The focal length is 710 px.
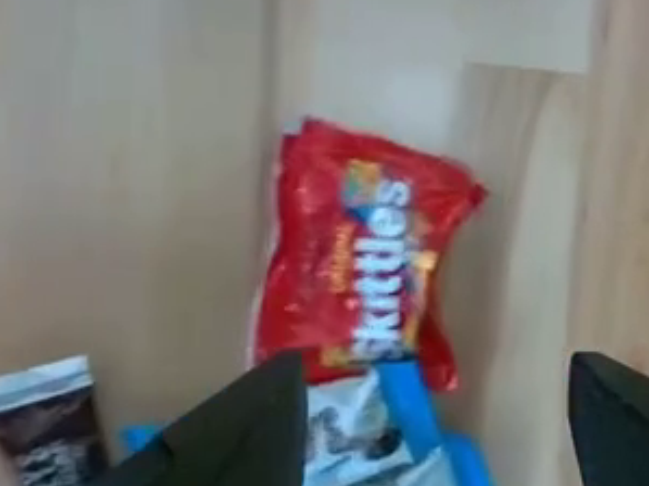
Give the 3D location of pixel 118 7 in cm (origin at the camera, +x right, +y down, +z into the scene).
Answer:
(-5.9, -6.8, 21.0)

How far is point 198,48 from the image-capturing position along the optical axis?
0.695ft

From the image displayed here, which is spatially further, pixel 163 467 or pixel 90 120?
pixel 90 120

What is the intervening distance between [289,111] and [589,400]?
5.63 inches

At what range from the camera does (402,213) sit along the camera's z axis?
0.20 m

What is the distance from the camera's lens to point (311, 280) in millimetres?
208

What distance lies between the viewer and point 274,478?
0.08 metres

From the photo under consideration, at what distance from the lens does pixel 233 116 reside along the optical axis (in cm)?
21.4

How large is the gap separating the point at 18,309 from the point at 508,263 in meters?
0.15

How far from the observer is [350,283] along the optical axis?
0.671ft

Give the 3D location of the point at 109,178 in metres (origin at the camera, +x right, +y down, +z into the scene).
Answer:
(-0.063, -0.019, 0.213)

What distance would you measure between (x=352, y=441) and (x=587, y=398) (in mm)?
118

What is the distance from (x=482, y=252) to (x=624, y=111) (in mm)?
64

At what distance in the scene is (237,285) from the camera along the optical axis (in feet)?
0.71

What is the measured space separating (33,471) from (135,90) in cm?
11.3

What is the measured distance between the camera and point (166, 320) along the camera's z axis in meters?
0.22

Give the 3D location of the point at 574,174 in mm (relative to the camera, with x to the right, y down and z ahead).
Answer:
(80, -22, 221)

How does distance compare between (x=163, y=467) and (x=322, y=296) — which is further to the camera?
(x=322, y=296)

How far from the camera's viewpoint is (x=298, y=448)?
9.4cm

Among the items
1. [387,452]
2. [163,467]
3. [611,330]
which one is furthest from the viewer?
[611,330]

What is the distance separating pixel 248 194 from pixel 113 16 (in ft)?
0.21

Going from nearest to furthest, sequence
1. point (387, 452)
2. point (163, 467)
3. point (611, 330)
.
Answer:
point (163, 467), point (387, 452), point (611, 330)

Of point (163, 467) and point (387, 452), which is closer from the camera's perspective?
point (163, 467)
